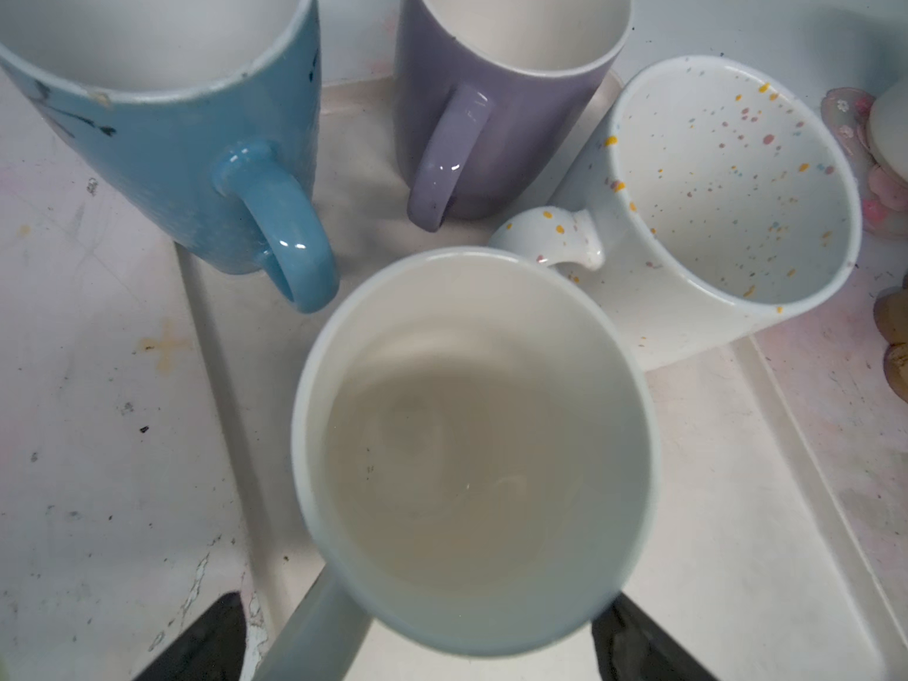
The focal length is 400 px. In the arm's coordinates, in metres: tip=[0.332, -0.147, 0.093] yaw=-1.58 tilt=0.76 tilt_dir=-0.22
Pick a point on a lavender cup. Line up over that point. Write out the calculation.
Lavender cup: at (485, 87)
Spot straight below the gripper: (420, 593)
Gap right in the image ≈ 0.023 m
Gap up in the image ≈ 0.147 m
Image right, in the arm's axes = (cos(yaw), sin(yaw)) = (cos(-1.58), sin(-1.58)) = (-0.009, -1.000)
Image up, in the arm's axes = (-sin(yaw), cos(yaw)) = (1.000, -0.009)
Move = gap right * image right + gap up * image up = 0.023 * (-0.009, -1.000) + 0.147 * (1.000, -0.009) = (0.147, -0.024) m
Goal = tip + move = (0.332, -0.147) + (0.147, -0.024) = (0.479, -0.171) m
Distance to move = sqrt(0.147^2 + (-0.024)^2) = 0.149 m
Already lined up (within 0.02 m)? 0.149 >= 0.02, so no
